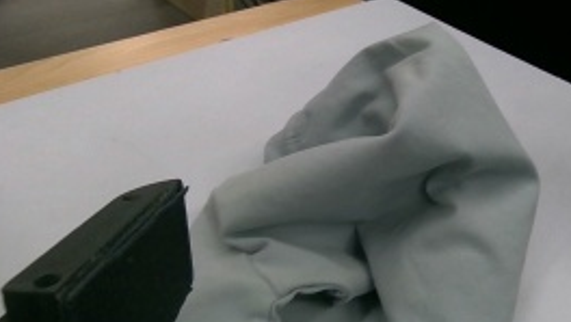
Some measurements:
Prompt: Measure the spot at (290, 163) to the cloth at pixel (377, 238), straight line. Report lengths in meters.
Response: 0.066 meters

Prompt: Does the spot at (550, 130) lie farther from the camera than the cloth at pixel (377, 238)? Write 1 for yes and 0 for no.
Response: 1

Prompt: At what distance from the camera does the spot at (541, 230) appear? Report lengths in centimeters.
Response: 33.1 centimeters

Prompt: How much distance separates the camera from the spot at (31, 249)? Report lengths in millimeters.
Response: 311 millimeters

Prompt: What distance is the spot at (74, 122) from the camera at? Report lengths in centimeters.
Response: 41.1 centimeters

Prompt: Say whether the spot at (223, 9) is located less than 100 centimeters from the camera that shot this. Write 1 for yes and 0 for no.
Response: 0

